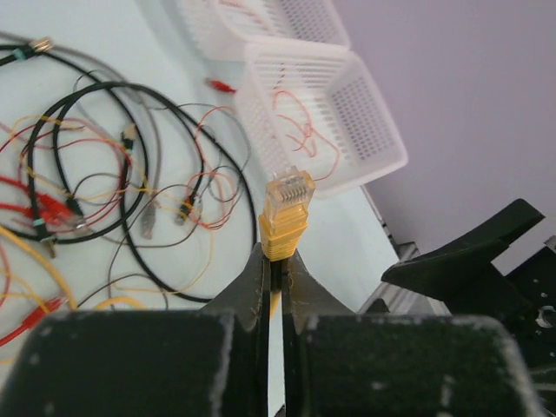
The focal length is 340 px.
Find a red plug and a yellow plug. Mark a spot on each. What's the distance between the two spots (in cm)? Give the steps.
Red plug: pixel (219, 86), depth ≈ 56.7 cm
Yellow plug: pixel (282, 221), depth ≈ 10.6 cm
Difference across the image ≈ 23.6 cm
Depth difference = 56.7 - 10.6 = 46.1 cm
Distance = sqrt(difference across the image^2 + depth difference^2) = sqrt(23.6^2 + 46.1^2) = 51.8 cm
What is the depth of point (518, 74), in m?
0.567
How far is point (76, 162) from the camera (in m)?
0.399
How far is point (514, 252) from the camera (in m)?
0.670
